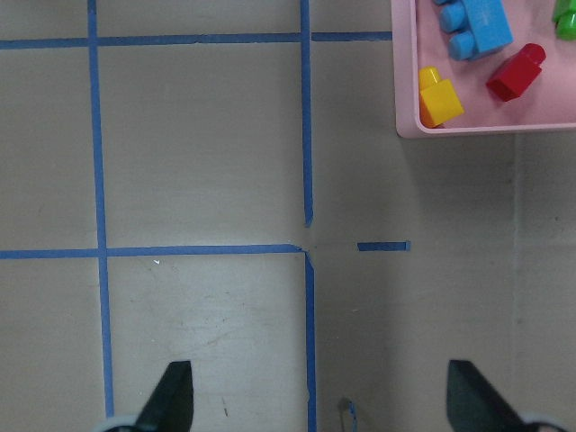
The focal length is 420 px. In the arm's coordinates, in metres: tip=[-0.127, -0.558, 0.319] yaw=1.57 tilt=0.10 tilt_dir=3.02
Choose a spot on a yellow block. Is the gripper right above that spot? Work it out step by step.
Yellow block: pixel (441, 105)
Going straight down, the gripper lands at: (300, 263)
Error right in the picture ≈ 0.140 m
Error up in the picture ≈ 0.163 m
Picture right, in the arm's axes = (cos(yaw), sin(yaw)) = (cos(1.57), sin(1.57)) = (0.001, 1.000)
Picture up, in the arm's axes = (-sin(yaw), cos(yaw)) = (-1.000, 0.001)
Move = error right × picture right + error up × picture up = 0.140 × (0.001, 1.000) + 0.163 × (-1.000, 0.001) = (-0.163, 0.140) m
Goal = tip + move = (-0.127, -0.558) + (-0.163, 0.140) = (-0.290, -0.418) m
Length of the move = √((-0.163)² + 0.140²) = 0.215 m
Lined up (within 0.02 m)? 0.215 ≥ 0.02, so no
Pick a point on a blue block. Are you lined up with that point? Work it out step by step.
Blue block: pixel (481, 24)
Going straight down, the gripper lands at: (300, 263)
Error right in the picture ≈ 0.192 m
Error up in the picture ≈ 0.252 m
Picture right, in the arm's axes = (cos(yaw), sin(yaw)) = (cos(1.57), sin(1.57)) = (0.001, 1.000)
Picture up, in the arm's axes = (-sin(yaw), cos(yaw)) = (-1.000, 0.001)
Move = error right × picture right + error up × picture up = 0.192 × (0.001, 1.000) + 0.252 × (-1.000, 0.001) = (-0.252, 0.192) m
Goal = tip + move = (-0.127, -0.558) + (-0.252, 0.192) = (-0.379, -0.366) m
Length of the move = √((-0.252)² + 0.192²) = 0.317 m
Lined up (within 0.02 m)? 0.317 ≥ 0.02, so no
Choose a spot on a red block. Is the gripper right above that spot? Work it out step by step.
Red block: pixel (520, 69)
Going straight down, the gripper lands at: (300, 263)
Error right in the picture ≈ 0.235 m
Error up in the picture ≈ 0.206 m
Picture right, in the arm's axes = (cos(yaw), sin(yaw)) = (cos(1.57), sin(1.57)) = (0.001, 1.000)
Picture up, in the arm's axes = (-sin(yaw), cos(yaw)) = (-1.000, 0.001)
Move = error right × picture right + error up × picture up = 0.235 × (0.001, 1.000) + 0.206 × (-1.000, 0.001) = (-0.206, 0.235) m
Goal = tip + move = (-0.127, -0.558) + (-0.206, 0.235) = (-0.333, -0.323) m
Length of the move = √((-0.206)² + 0.235²) = 0.313 m
Lined up (within 0.02 m)? 0.313 ≥ 0.02, so no
